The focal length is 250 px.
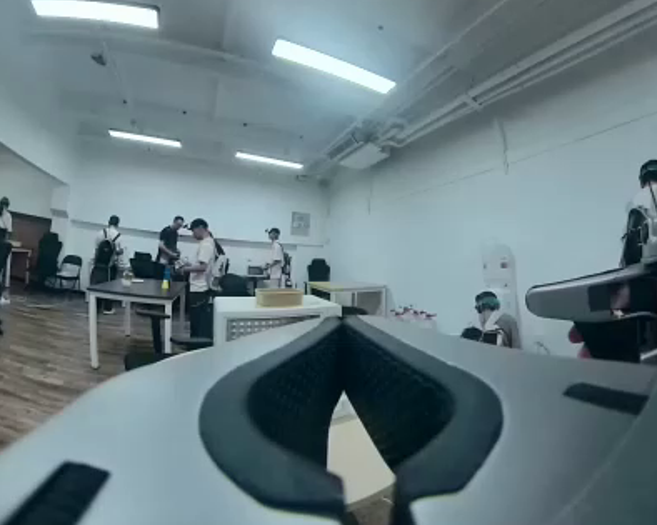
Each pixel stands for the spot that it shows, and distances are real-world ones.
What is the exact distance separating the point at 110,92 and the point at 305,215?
13.884ft

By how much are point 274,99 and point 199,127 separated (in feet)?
5.030

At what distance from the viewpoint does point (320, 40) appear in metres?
2.053

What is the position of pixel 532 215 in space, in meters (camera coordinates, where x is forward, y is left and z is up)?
(1.999, -1.960, 0.343)

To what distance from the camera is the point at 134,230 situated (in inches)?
153.12

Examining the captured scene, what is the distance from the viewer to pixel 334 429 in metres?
0.622

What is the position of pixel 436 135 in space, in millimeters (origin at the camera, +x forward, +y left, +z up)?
(2971, -1501, 1679)

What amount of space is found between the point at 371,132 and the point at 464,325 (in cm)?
285.6

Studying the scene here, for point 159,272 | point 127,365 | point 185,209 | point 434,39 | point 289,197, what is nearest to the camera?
point 127,365

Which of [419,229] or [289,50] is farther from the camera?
[419,229]

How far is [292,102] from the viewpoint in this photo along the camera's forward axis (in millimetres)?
3029

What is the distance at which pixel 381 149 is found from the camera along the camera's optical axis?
11.368 ft

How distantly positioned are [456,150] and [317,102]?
1.972 metres

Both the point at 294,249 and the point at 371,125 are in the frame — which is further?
the point at 294,249

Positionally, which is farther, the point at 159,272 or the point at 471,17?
the point at 159,272

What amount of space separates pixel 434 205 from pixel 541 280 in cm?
157.7

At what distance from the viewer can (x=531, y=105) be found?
181.5cm

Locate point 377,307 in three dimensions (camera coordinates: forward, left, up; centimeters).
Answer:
(402.1, -76.7, -72.3)

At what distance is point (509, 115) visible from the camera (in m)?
2.046

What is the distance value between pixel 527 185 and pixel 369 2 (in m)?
2.418

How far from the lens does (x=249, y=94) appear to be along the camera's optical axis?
111.83 inches

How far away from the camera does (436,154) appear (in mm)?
3004

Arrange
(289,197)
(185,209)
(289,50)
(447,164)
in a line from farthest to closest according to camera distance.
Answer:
(289,197)
(185,209)
(447,164)
(289,50)
